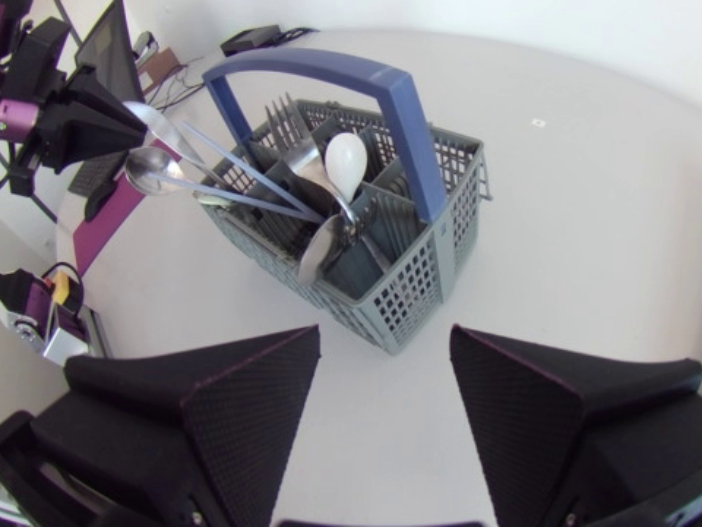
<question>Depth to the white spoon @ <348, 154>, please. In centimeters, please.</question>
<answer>21.5 cm</answer>
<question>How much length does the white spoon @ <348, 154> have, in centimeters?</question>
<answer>4.7 cm</answer>
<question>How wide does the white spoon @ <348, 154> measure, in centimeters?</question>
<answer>3.0 cm</answer>
